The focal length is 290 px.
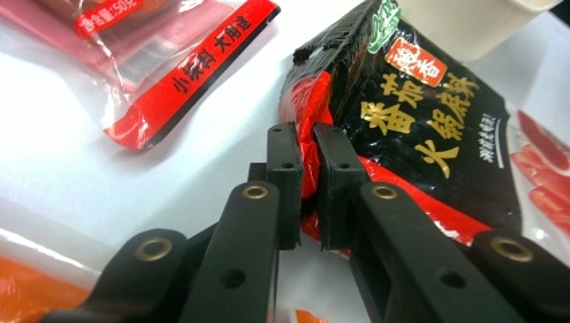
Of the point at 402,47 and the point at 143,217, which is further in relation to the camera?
the point at 402,47

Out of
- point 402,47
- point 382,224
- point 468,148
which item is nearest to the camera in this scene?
point 382,224

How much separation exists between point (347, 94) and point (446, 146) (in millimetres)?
50

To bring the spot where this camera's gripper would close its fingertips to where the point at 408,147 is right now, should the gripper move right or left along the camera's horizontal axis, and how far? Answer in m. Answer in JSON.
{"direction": "right", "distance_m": 0.045}

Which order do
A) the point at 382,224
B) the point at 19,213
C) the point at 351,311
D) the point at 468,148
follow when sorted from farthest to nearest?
the point at 468,148 > the point at 351,311 > the point at 19,213 > the point at 382,224

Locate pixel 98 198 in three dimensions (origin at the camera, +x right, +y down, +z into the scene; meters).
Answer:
(-0.059, 0.012, 0.092)

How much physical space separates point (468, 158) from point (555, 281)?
0.288 ft

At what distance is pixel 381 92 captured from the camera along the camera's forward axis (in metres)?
0.138

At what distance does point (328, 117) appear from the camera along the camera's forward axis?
0.349ft

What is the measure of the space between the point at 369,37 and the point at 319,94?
2.51 inches

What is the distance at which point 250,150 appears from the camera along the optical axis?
0.121 meters

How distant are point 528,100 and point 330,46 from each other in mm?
208

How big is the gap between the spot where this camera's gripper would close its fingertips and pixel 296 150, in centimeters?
2.1

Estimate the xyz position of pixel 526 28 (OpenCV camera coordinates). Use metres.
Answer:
(0.249, -0.137, 0.299)

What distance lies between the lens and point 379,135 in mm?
118

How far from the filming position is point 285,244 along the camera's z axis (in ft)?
0.266

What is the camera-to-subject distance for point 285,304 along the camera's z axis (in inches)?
3.84

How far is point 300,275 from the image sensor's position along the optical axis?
0.104 metres

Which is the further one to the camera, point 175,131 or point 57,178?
point 175,131

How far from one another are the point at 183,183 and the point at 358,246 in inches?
2.51

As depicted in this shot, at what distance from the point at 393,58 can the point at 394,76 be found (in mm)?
13

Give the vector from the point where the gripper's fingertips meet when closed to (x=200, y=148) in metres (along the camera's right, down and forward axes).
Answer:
(-0.037, 0.000, 0.005)

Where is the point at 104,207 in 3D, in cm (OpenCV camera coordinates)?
(-5.7, 1.5, 9.2)

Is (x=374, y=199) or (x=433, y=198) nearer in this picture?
(x=374, y=199)

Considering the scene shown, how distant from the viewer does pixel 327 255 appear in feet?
0.365

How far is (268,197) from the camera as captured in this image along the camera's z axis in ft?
0.232

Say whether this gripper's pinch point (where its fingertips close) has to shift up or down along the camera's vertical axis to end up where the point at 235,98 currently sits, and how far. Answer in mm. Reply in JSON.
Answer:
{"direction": "up", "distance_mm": 23}
